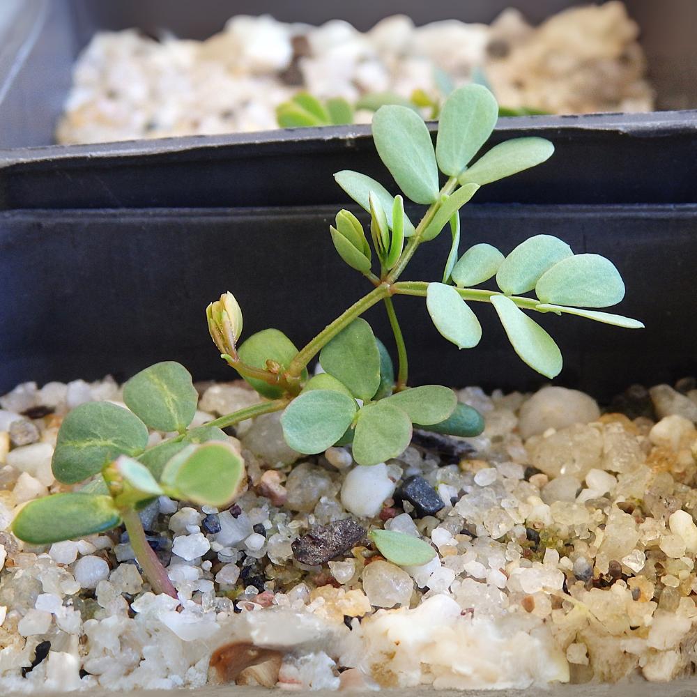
(1) How distant is the young shoot near (339,348) from the thin green stem near (464,293) in metres?
Solution: approx. 0.013m
(2) Estimate the camera's range to the emerging leaf near (65,518). (in metres)
Solution: approx. 0.093m
(3) What distance is the thin green stem near (464,293) from the camera at in metres?
Solution: approx. 0.104m
(4) What's the length of the vector from the brown pebble near (241,661) to the emerging leaf near (65,518) in metres?
Solution: approx. 0.019m
(5) Looking at this photo, what's the depth of pixel (274,444) in metres?
Solution: approx. 0.118m
